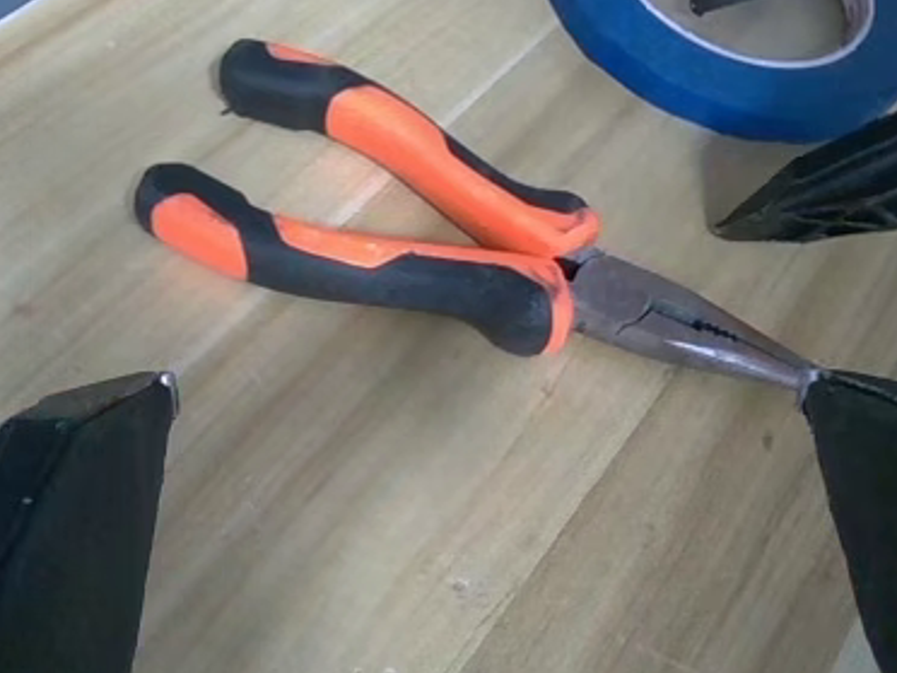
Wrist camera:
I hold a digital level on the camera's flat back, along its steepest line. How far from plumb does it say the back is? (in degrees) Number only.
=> 60
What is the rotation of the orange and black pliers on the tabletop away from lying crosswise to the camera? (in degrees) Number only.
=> 24
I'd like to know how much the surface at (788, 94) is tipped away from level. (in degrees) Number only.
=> 5
